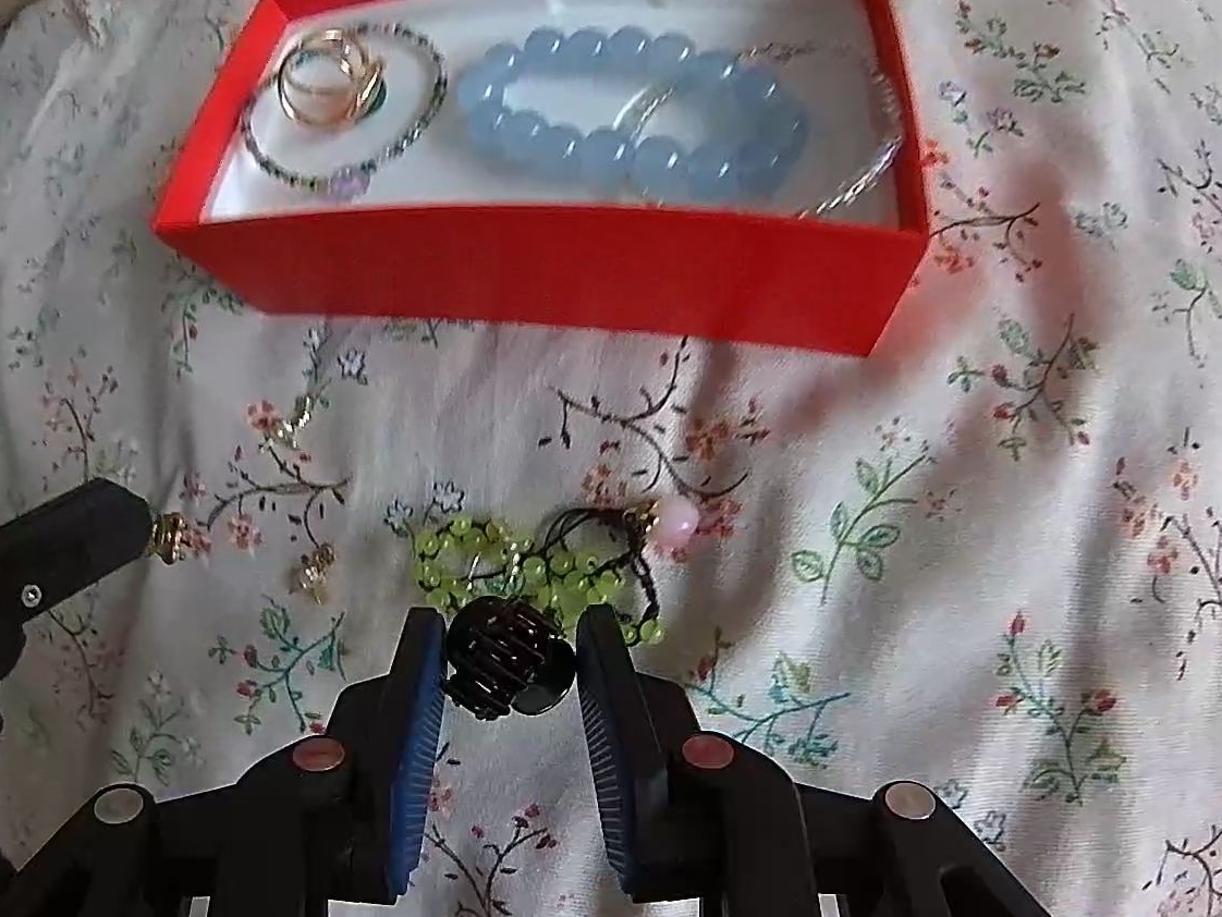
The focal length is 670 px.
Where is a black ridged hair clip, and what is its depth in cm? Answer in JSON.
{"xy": [506, 655], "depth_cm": 12.4}
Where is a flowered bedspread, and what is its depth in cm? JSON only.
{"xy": [1056, 562], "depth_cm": 12.1}
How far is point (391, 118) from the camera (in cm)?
16.1
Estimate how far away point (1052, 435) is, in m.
0.12
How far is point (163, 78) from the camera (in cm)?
25.9
